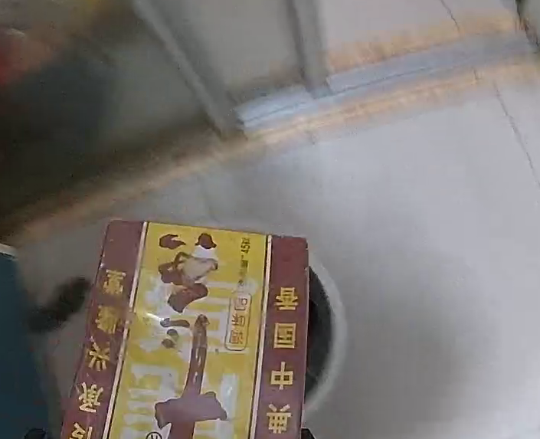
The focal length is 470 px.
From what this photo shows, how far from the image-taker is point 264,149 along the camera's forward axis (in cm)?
83.3

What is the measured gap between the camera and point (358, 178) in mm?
798

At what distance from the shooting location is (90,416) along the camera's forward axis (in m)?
0.091

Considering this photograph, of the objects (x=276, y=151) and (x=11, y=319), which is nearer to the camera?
(x=11, y=319)

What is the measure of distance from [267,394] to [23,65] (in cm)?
54.8

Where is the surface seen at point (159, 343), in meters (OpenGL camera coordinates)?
(-0.025, -0.028, -0.102)

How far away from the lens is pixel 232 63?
0.715 m

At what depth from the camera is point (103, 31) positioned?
19.96 inches

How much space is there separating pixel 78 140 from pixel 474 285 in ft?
2.250

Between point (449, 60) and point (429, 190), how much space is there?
0.890 ft

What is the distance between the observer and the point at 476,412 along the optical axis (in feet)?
2.233

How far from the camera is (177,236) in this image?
119 millimetres

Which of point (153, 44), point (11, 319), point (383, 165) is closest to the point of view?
point (153, 44)

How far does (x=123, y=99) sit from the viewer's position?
664 mm

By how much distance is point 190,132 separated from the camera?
83.0 centimetres

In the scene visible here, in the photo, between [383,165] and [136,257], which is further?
[383,165]

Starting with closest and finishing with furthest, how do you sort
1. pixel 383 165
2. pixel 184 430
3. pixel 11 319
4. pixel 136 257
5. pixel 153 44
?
pixel 184 430, pixel 136 257, pixel 153 44, pixel 11 319, pixel 383 165

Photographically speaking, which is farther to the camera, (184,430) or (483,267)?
(483,267)

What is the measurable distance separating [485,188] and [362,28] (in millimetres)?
373

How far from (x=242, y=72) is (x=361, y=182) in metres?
0.264

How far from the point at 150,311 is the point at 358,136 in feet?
2.469

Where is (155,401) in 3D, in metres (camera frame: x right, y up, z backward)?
(-0.024, -0.039, -0.094)

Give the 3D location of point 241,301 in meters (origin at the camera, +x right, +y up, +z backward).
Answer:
(-0.007, -0.019, -0.111)
